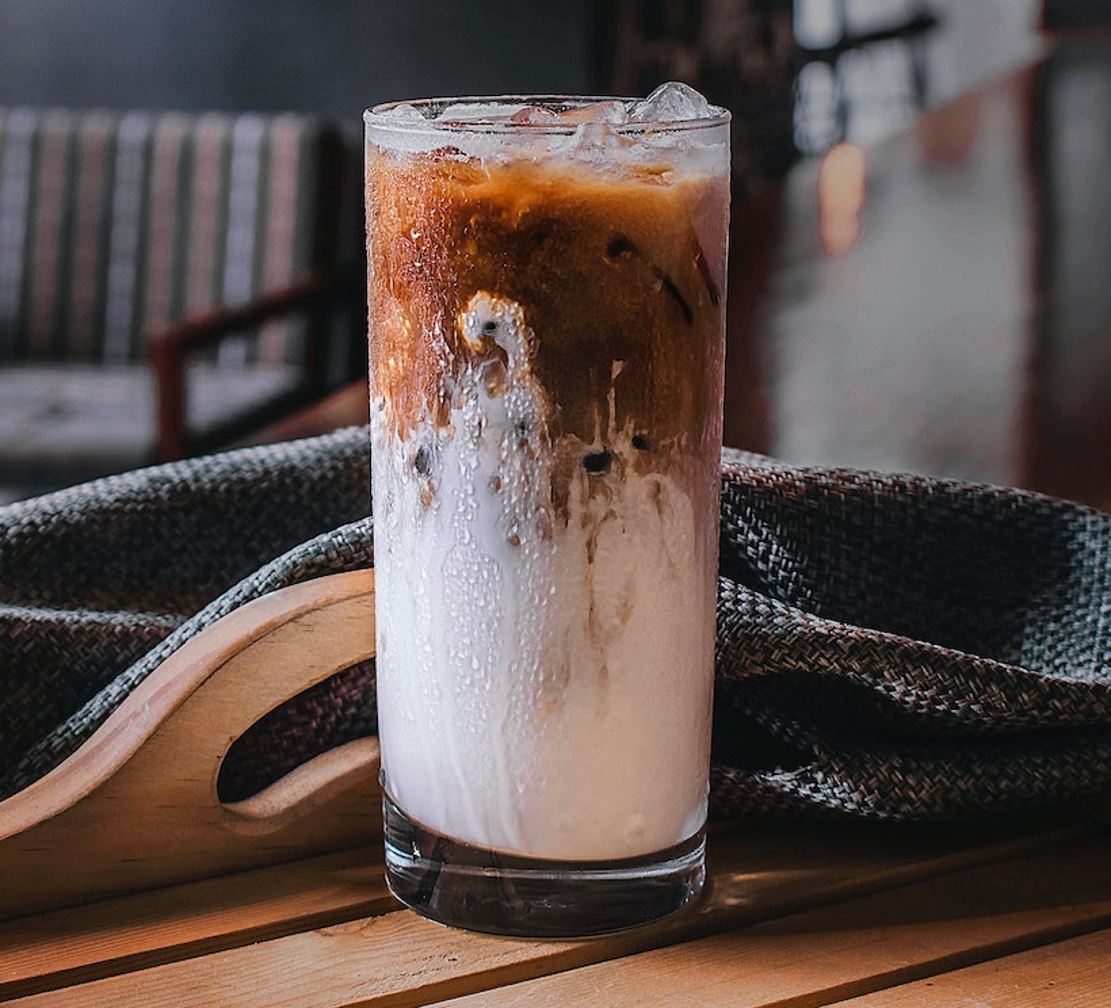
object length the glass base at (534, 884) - 0.06 m
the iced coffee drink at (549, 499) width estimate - 0.06 m
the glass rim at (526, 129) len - 0.06 m
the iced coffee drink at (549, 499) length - 0.15 m
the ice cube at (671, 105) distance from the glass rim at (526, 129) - 0.03 m
